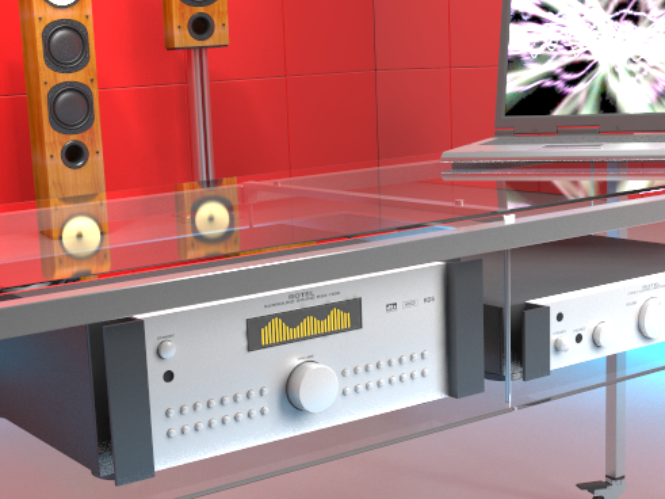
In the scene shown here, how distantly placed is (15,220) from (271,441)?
0.41 meters

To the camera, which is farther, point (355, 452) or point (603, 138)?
point (603, 138)

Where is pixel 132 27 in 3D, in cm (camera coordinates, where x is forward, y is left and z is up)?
(480, 80, 89)

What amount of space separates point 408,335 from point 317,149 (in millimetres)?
4228

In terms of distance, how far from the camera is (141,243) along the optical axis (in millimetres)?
1104

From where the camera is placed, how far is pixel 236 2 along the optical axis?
508cm

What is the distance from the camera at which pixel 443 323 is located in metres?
1.25

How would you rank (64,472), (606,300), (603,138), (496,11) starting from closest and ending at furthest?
(64,472)
(606,300)
(603,138)
(496,11)

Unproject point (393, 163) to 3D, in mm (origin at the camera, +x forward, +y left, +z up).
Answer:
(1757, -87, 124)

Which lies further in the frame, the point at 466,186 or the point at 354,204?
the point at 466,186

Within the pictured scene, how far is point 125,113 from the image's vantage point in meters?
4.82

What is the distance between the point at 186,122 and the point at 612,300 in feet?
12.3

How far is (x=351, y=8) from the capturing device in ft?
17.8

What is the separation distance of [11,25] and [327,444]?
368cm

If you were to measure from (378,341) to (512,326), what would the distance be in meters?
0.20

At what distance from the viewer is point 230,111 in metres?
5.12

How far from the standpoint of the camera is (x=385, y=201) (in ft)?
4.36

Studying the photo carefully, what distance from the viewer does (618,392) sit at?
2170 mm

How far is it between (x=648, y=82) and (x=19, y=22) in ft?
10.6

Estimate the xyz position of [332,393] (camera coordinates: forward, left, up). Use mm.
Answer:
(1144, 0, -137)

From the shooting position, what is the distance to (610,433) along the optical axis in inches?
86.3

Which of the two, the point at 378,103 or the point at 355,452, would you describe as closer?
the point at 355,452

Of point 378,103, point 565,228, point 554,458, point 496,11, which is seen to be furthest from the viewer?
point 378,103
